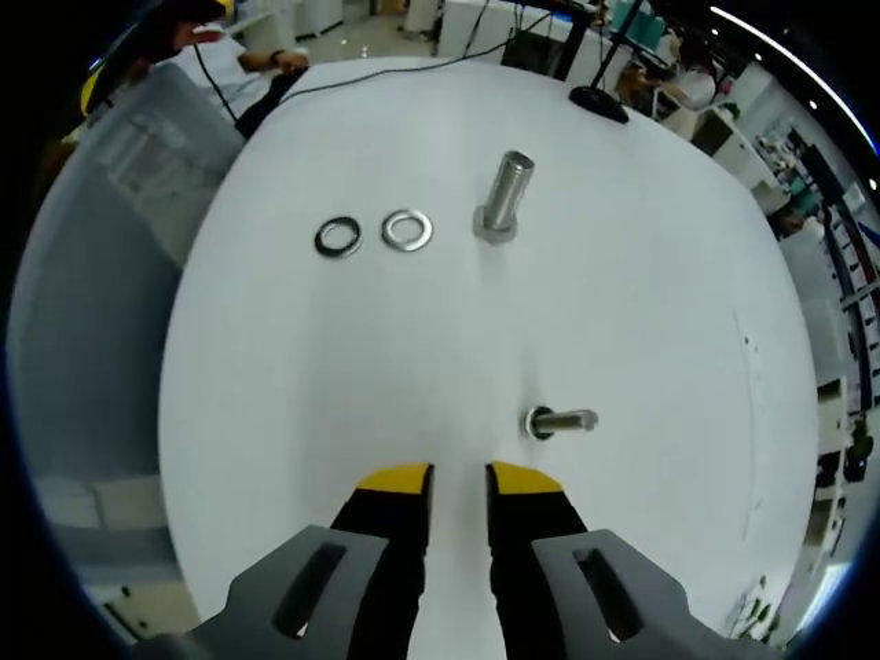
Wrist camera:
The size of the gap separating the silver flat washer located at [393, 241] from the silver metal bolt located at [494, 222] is 1 inch.
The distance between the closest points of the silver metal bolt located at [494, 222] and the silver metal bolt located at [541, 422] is 4 inches.
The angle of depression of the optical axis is 71°.
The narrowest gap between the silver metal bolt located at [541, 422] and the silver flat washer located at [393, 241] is 5 inches.
